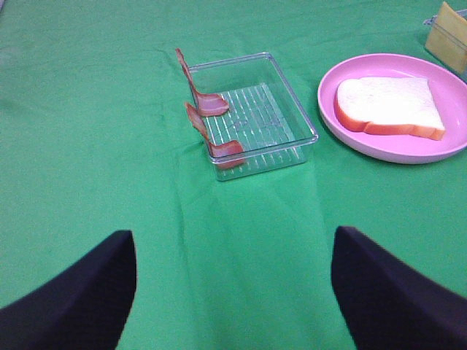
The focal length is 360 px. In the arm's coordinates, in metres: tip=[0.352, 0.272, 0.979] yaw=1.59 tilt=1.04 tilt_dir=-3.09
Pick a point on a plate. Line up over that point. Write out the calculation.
Plate: at (396, 149)
Where the gripper would land: below the picture
Offset right in the picture ≈ 0.205 m
Offset up in the picture ≈ 0.251 m
Picture right, in the arm's axes = (cos(yaw), sin(yaw)) = (cos(1.59), sin(1.59)) = (-0.019, 1.000)
Picture up, in the arm's axes = (-sin(yaw), cos(yaw)) = (-1.000, -0.019)
Move = offset right · picture right + offset up · picture up = 0.205 · (-0.019, 1.000) + 0.251 · (-1.000, -0.019) = (-0.255, 0.200) m
Target = tip + move = (0.352, 0.272) + (-0.255, 0.200) = (0.097, 0.472) m
Distance to move = √((-0.255)² + 0.200²) = 0.324 m
Lined up before the move (within 0.02 m)? 0.324 ≥ 0.02, so no
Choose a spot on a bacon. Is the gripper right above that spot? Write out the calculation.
Bacon: at (211, 105)
Where the gripper would land: below the picture
Offset right in the picture ≈ -0.037 m
Offset up in the picture ≈ 0.351 m
Picture right, in the arm's axes = (cos(yaw), sin(yaw)) = (cos(1.59), sin(1.59)) = (-0.019, 1.000)
Picture up, in the arm's axes = (-sin(yaw), cos(yaw)) = (-1.000, -0.019)
Move = offset right · picture right + offset up · picture up = -0.037 · (-0.019, 1.000) + 0.351 · (-1.000, -0.019) = (-0.350, -0.044) m
Target = tip + move = (0.352, 0.272) + (-0.350, -0.044) = (0.002, 0.228) m
Distance to move = √((-0.350)² + (-0.044)²) = 0.353 m
Lined up (within 0.02 m)? 0.353 ≥ 0.02, so no
